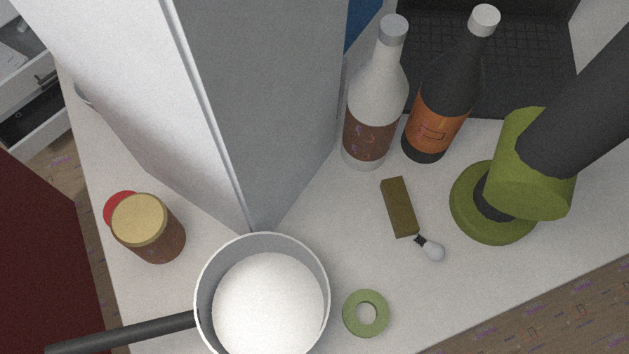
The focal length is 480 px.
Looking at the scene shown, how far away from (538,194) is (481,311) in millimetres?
215

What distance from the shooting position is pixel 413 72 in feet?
2.702

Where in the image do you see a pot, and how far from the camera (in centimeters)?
[240, 303], 67.9 centimeters

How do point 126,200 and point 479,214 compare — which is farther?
point 479,214

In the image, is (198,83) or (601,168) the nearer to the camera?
(198,83)

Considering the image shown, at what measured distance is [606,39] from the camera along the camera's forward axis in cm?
87.0

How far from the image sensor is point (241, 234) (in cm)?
69.9

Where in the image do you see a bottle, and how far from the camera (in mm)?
(376,99), 579 mm

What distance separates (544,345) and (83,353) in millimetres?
1420

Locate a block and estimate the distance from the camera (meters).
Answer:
(399, 207), 0.713 meters

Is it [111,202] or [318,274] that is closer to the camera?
[318,274]

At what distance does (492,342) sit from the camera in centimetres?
151.1

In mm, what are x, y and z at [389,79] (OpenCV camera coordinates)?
(87, -115, 559)

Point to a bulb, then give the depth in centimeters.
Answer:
[430,248], 69.1 centimeters

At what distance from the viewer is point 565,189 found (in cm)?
54.3

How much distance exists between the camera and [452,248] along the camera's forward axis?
0.717m

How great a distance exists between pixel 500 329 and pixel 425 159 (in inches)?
40.15

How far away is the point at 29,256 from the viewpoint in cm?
119.8

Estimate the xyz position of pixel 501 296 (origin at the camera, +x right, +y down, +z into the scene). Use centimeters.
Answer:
(27.0, 17.3, 69.0)

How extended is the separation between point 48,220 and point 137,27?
4.293ft

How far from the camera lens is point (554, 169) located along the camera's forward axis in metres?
0.523
